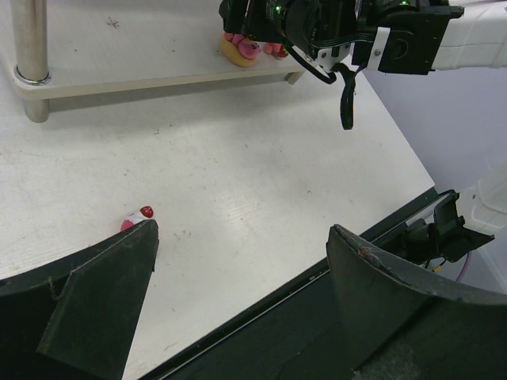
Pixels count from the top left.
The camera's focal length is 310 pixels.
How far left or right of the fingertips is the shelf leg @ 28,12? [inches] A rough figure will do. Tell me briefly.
That's 7 inches left.
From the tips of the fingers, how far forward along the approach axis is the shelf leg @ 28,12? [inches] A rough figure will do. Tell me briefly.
About 7 inches, forward only.
